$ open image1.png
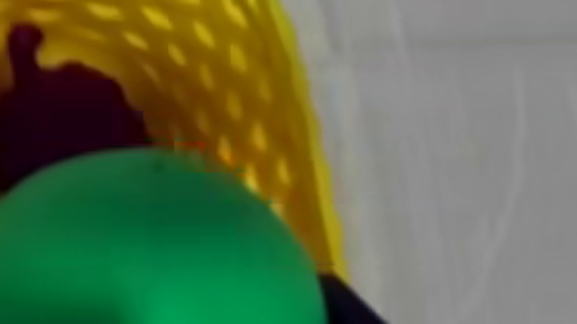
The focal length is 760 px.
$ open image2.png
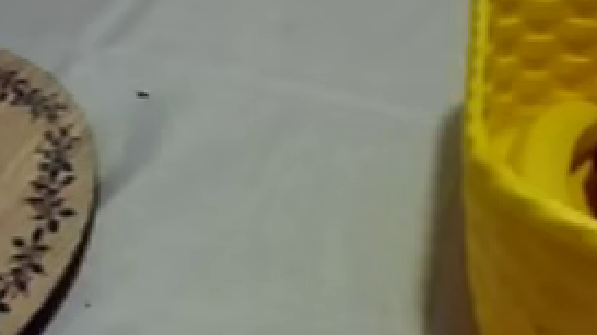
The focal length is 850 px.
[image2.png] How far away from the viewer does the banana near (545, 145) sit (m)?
0.411 meters
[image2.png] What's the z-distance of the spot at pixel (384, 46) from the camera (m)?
0.520 meters
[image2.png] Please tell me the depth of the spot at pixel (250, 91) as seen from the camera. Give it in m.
0.474 meters
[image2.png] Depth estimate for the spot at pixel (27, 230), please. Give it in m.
0.364 meters
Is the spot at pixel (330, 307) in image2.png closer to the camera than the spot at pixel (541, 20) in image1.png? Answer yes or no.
Yes
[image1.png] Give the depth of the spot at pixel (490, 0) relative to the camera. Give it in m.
0.421 meters
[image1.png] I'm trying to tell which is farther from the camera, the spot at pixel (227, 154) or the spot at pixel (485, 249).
The spot at pixel (485, 249)
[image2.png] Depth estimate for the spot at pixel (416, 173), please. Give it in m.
0.426 meters
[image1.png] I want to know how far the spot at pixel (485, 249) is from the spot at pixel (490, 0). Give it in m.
0.141 meters
